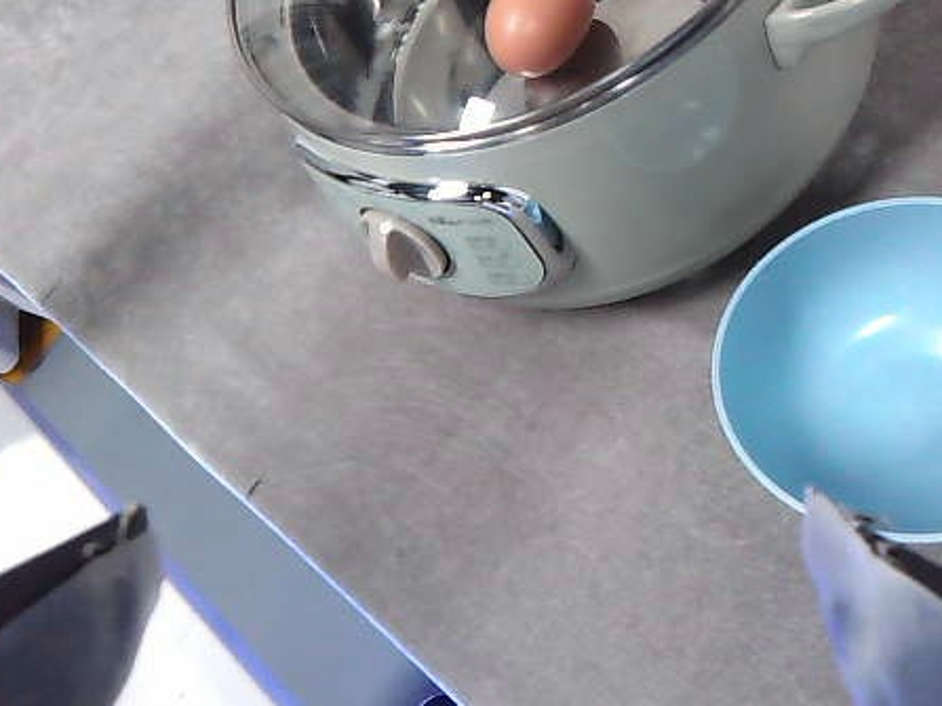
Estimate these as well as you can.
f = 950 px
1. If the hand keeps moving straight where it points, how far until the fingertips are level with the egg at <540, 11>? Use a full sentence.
The remaining forward travel before the fingers are even with the egg at <540, 11> is 30.2 cm.
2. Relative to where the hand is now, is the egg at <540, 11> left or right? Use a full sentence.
Aligning the TCP with the egg at <540, 11> requires a shift to the right.
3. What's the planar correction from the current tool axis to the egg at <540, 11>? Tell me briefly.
Shift 2.1 cm right and 6.0 cm up.
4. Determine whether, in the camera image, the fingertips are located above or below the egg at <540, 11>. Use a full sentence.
In the camera image, the fingertips are below the egg at <540, 11>.
